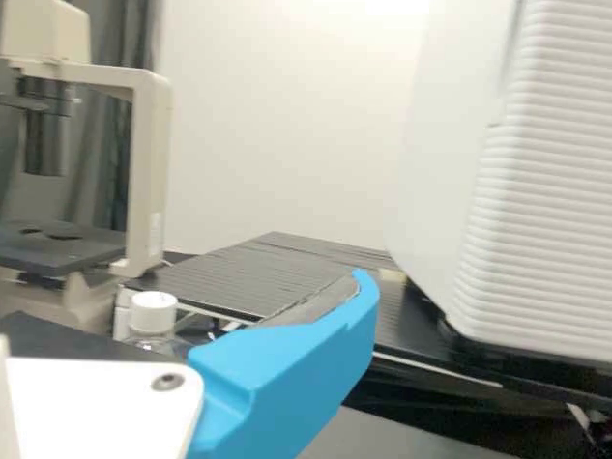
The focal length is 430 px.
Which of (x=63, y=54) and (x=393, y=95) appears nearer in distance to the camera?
(x=63, y=54)

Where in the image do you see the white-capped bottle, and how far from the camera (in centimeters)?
(152, 314), 40.4 centimeters

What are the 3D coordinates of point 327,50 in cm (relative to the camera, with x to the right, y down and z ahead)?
(5.5, -45.9, 112.1)

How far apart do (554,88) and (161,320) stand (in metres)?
0.370

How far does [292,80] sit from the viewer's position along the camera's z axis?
45.40 inches

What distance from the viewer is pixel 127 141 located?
1221mm

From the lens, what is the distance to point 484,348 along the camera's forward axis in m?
0.359

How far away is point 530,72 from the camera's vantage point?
30.0cm

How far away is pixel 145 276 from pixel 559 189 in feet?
1.426

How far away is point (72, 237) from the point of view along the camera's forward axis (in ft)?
1.851

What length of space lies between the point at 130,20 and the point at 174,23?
0.394 ft

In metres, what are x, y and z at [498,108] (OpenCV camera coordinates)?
(0.142, -0.089, 0.323)

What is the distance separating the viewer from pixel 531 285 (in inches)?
12.54

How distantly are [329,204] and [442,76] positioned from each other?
0.670m

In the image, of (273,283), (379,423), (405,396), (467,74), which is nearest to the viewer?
(379,423)

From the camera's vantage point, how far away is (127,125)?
121.4 centimetres

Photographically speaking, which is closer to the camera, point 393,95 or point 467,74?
point 467,74

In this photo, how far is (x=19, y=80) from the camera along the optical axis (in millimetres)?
465
